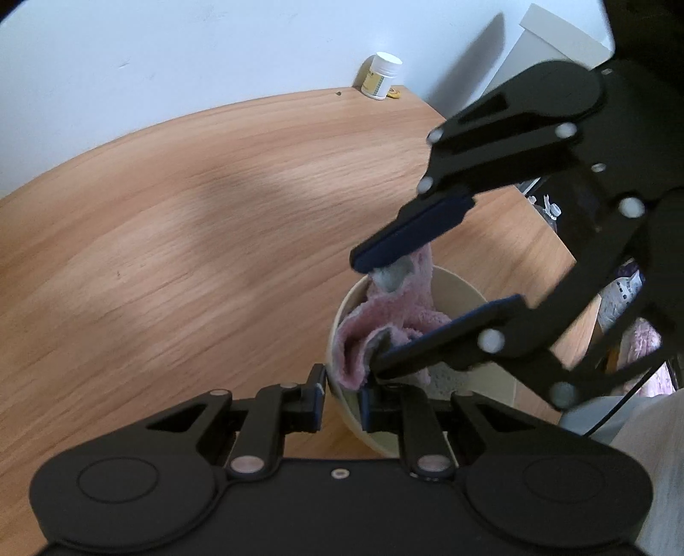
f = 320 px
(1) I need to know: is the spot at <262, 197> over 0.1 m from the camera?
Solution: yep
(2) I want to know how far the spot at <169, 188> is from the spot at <191, 356>. Round it.
Solution: They're about 0.16 m apart.
(3) From the camera, how far is the spot at <251, 101>? Round it.
Solution: Estimated at 0.38 m.
(4) Report the depth value at the spot at <519, 246>. Round it.
Solution: Around 0.37 m.
(5) the spot at <446, 62> or the spot at <169, 188> nearer to camera
Solution: the spot at <169, 188>
(6) Between the spot at <446, 62> and the spot at <251, 101>, what's the distance? Round it.
Solution: I get 0.43 m.
(7) what depth is the spot at <191, 356> at
Round it.
Solution: Looks like 0.21 m.
(8) Checking: how far is the spot at <505, 253> from my camera right now? Round it.
Solution: Roughly 0.35 m from the viewpoint.
